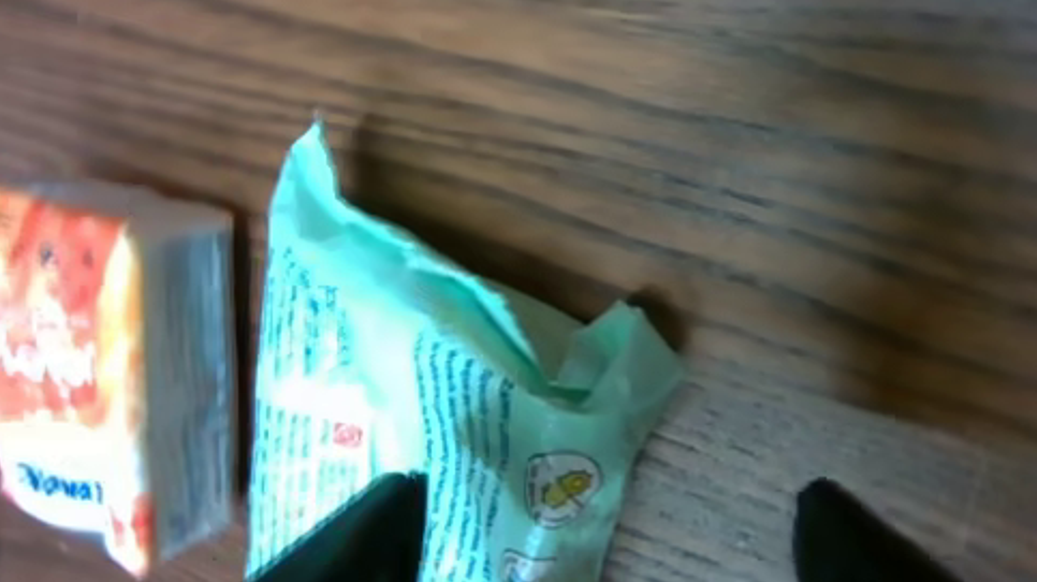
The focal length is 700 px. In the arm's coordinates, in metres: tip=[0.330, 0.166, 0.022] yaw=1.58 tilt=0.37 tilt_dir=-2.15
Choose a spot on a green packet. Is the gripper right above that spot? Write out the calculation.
Green packet: at (449, 432)
Where the gripper would land: (628, 485)
Offset right in the image ≈ -0.025 m
Offset up in the image ≈ 0.008 m
Image right, in the arm's axes = (cos(yaw), sin(yaw)) = (cos(1.58), sin(1.58)) = (-0.009, 1.000)
Image up, in the arm's axes = (-sin(yaw), cos(yaw)) = (-1.000, -0.009)
Move = offset right × image right + offset up × image up = -0.025 × (-0.009, 1.000) + 0.008 × (-1.000, -0.009) = (-0.008, -0.025) m
New position = tip + move = (0.330, 0.166) + (-0.008, -0.025) = (0.322, 0.141) m
Distance to move = √((-0.008)² + (-0.025)²) = 0.026 m
Lined up (within 0.02 m)? 0.026 ≥ 0.02, so no
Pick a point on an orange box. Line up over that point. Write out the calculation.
Orange box: at (84, 368)
Where the gripper would land: (628, 485)
Offset right in the image ≈ -0.110 m
Offset up in the image ≈ 0.005 m
Image right, in the arm's axes = (cos(yaw), sin(yaw)) = (cos(1.58), sin(1.58)) = (-0.009, 1.000)
Image up, in the arm's axes = (-sin(yaw), cos(yaw)) = (-1.000, -0.009)
Move = offset right × image right + offset up × image up = -0.110 × (-0.009, 1.000) + 0.005 × (-1.000, -0.009) = (-0.004, -0.110) m
New position = tip + move = (0.330, 0.166) + (-0.004, -0.110) = (0.326, 0.056) m
Distance to move = √((-0.004)² + (-0.110)²) = 0.110 m
Lined up before the move (within 0.02 m)? 0.110 ≥ 0.02, so no
